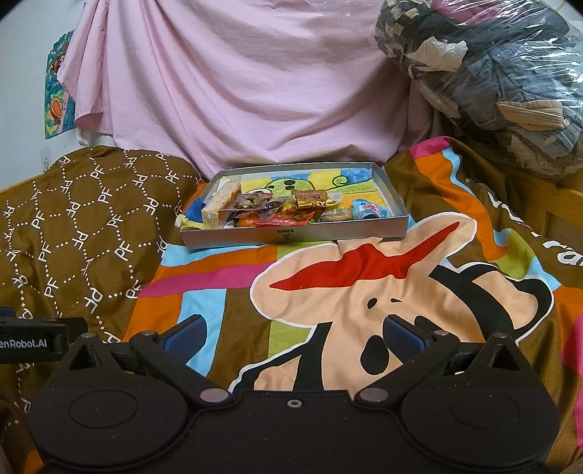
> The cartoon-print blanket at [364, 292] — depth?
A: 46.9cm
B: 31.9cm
B
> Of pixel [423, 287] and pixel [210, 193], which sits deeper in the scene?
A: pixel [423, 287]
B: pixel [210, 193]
B
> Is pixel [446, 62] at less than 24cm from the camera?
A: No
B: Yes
A
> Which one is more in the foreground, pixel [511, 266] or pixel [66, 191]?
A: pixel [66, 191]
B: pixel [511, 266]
B
